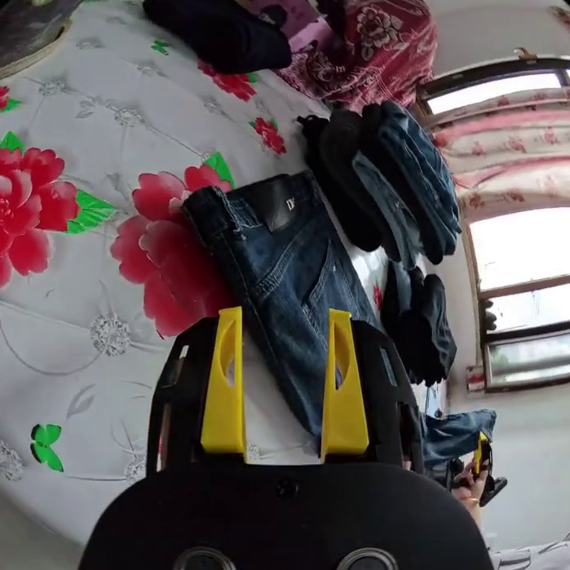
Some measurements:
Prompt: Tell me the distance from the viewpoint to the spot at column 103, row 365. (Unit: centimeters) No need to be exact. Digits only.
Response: 15

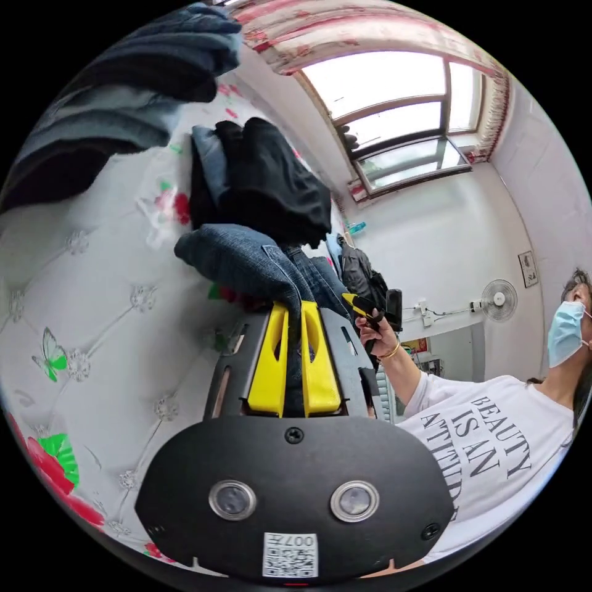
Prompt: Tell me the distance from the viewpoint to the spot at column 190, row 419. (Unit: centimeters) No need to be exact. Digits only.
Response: 17

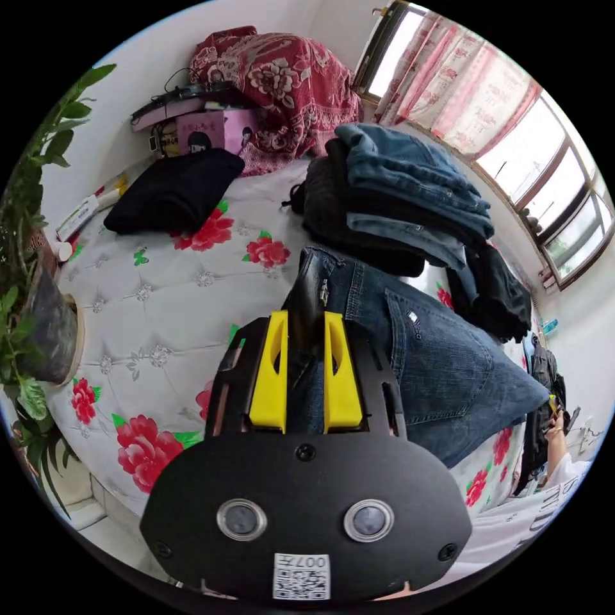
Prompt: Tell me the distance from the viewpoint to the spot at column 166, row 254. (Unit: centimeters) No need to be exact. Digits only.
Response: 29

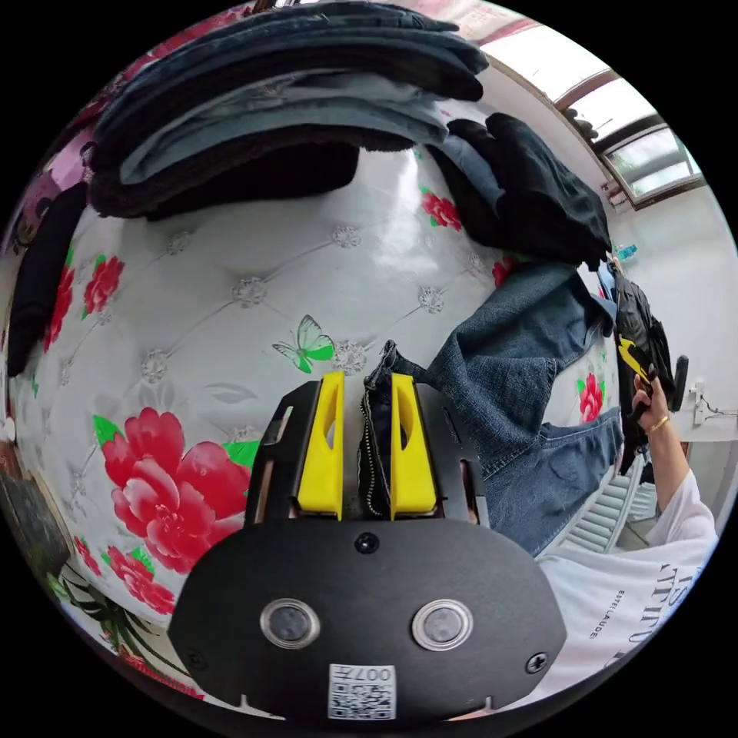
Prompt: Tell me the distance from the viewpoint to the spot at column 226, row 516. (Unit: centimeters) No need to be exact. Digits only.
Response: 15

